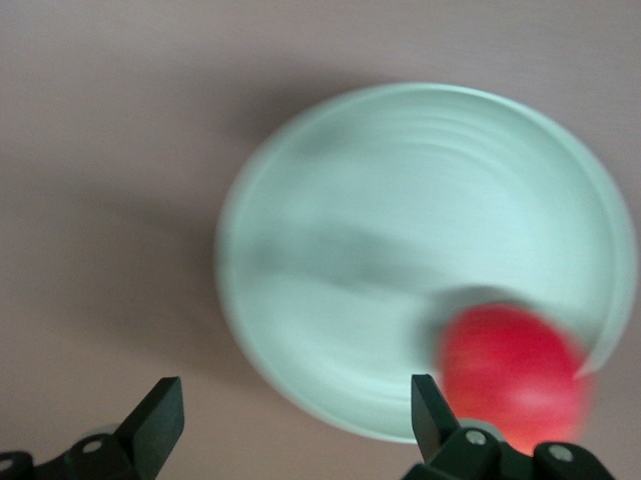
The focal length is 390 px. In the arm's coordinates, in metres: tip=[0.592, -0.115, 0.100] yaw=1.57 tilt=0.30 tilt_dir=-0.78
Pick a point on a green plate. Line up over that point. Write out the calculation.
Green plate: at (408, 204)
Going straight down, the gripper lands at: (336, 286)
Gap right in the picture: about 0.042 m
Gap up in the picture: about 0.056 m
Picture right, in the arm's axes = (cos(yaw), sin(yaw)) = (cos(1.57), sin(1.57)) = (0.001, 1.000)
Picture up, in the arm's axes = (-sin(yaw), cos(yaw)) = (-1.000, 0.001)
Move = gap right * picture right + gap up * picture up = 0.042 * (0.001, 1.000) + 0.056 * (-1.000, 0.001) = (-0.056, 0.042) m
New position = tip + move = (0.592, -0.115) + (-0.056, 0.042) = (0.536, -0.073) m
Distance to move = sqrt((-0.056)^2 + 0.042^2) = 0.070 m
Already lined up (within 0.02 m)? 0.070 >= 0.02, so no
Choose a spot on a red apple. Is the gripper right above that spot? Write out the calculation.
Red apple: at (508, 365)
Going straight down, the gripper lands at: (336, 286)
Gap right in the picture: about 0.095 m
Gap up in the picture: about -0.010 m
Picture right, in the arm's axes = (cos(yaw), sin(yaw)) = (cos(1.57), sin(1.57)) = (0.001, 1.000)
Picture up, in the arm's axes = (-sin(yaw), cos(yaw)) = (-1.000, 0.001)
Move = gap right * picture right + gap up * picture up = 0.095 * (0.001, 1.000) + (-0.010) * (-1.000, 0.001) = (0.010, 0.095) m
New position = tip + move = (0.592, -0.115) + (0.010, 0.095) = (0.602, -0.020) m
Distance to move = sqrt(0.010^2 + 0.095^2) = 0.096 m
Lined up (within 0.02 m)? 0.096 >= 0.02, so no
